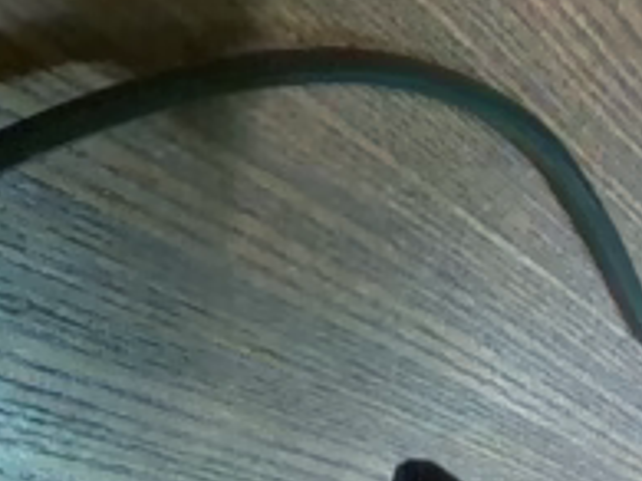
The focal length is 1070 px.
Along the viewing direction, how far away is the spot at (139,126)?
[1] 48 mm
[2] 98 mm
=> 2
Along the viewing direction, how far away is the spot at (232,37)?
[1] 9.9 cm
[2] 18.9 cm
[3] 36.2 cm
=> 1
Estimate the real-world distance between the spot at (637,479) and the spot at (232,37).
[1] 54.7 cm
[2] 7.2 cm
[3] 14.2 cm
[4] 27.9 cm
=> 3
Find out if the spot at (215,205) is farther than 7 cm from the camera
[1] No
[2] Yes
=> 2
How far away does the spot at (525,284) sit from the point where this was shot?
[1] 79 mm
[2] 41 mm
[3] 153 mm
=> 3
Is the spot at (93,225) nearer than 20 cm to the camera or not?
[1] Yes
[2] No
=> 1
